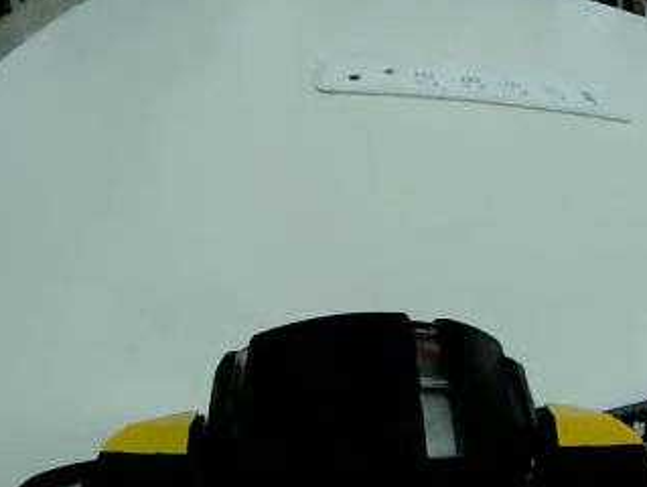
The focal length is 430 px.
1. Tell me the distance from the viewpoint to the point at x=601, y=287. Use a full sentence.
The camera is separated from the point at x=601, y=287 by 19.5 cm.
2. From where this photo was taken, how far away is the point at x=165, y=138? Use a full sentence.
The picture puts the point at x=165, y=138 at a depth of 28.5 cm.
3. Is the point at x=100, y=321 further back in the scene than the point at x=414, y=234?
no
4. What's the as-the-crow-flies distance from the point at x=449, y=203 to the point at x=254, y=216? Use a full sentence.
The real-world distance between the point at x=449, y=203 and the point at x=254, y=216 is approximately 11.0 cm.
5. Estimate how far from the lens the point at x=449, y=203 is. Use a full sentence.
The camera's distance to the point at x=449, y=203 comes out to 24.0 cm.
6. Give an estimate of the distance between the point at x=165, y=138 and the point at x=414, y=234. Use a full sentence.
The Euclidean distance from the point at x=165, y=138 to the point at x=414, y=234 measures 18.3 cm.
